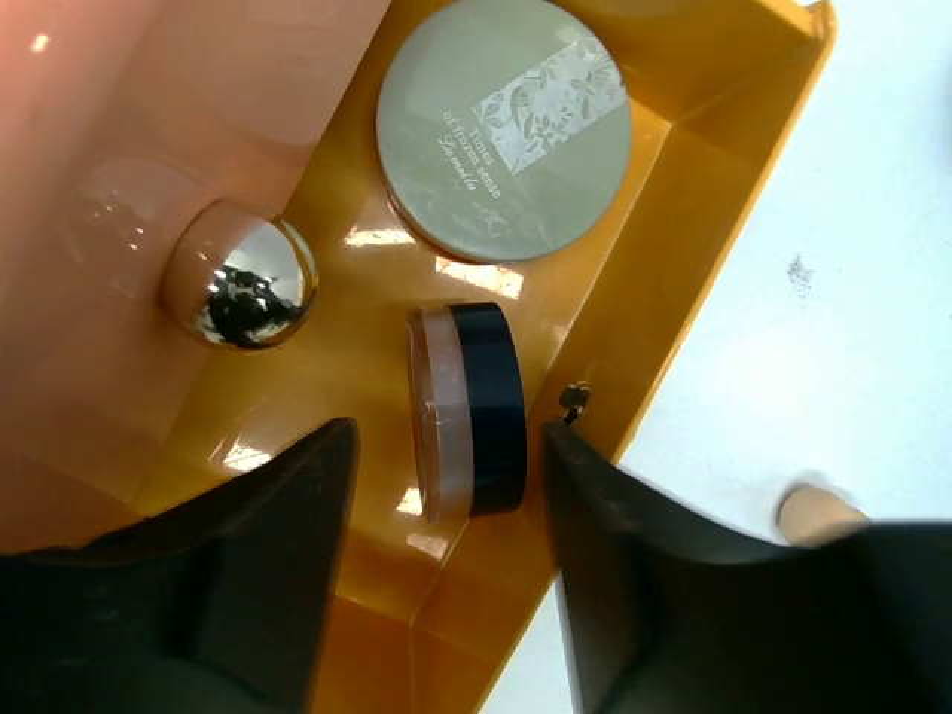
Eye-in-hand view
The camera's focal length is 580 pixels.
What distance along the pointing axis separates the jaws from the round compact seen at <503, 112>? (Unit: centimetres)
8.1 centimetres
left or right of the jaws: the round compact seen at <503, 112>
right
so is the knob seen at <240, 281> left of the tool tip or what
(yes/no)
yes
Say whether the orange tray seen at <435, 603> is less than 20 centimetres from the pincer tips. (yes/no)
yes
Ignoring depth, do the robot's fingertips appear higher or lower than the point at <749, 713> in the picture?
higher
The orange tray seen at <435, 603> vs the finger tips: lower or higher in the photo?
lower
